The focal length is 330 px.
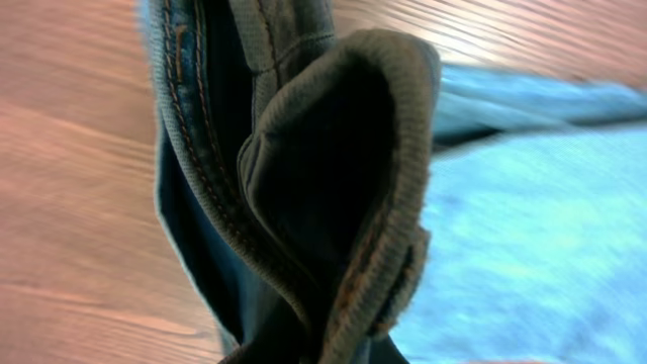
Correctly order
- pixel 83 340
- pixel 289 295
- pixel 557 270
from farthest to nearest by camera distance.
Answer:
pixel 83 340, pixel 557 270, pixel 289 295

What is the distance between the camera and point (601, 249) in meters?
0.24

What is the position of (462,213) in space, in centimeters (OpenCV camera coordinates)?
(10.1, 2.2, 24.1)

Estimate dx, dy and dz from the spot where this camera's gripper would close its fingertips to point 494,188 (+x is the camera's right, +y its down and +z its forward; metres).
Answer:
(0.121, -0.030, 0.137)

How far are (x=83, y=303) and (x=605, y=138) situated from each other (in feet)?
1.45

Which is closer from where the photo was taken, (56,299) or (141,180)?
(141,180)

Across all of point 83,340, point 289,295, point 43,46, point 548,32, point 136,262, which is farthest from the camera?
point 83,340

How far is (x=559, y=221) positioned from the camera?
23.7cm

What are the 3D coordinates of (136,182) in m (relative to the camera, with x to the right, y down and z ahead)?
(-0.146, -0.001, 0.253)

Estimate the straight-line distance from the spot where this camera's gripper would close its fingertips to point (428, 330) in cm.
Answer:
22.5

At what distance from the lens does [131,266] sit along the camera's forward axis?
0.28 meters

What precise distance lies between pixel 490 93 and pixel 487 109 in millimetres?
11

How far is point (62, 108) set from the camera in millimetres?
237

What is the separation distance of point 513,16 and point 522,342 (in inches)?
10.20

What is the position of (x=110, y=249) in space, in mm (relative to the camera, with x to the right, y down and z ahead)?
(-182, 55, 277)

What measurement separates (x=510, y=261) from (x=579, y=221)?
5.5 centimetres

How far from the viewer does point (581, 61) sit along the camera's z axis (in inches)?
8.08

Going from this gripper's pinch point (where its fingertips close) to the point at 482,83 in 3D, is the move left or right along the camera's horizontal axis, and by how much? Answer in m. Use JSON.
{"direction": "right", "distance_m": 0.103}

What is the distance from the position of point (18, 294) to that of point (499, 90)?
43.9 cm

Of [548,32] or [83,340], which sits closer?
[548,32]

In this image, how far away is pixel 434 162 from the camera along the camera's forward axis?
0.23 meters

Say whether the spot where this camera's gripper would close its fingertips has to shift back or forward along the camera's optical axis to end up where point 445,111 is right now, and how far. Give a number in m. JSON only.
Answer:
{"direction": "forward", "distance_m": 0.125}

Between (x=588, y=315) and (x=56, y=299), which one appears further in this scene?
(x=56, y=299)

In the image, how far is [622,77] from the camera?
20.7 centimetres

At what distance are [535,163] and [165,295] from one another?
1.034 feet

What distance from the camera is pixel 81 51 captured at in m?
0.22

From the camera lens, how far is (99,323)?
306 millimetres
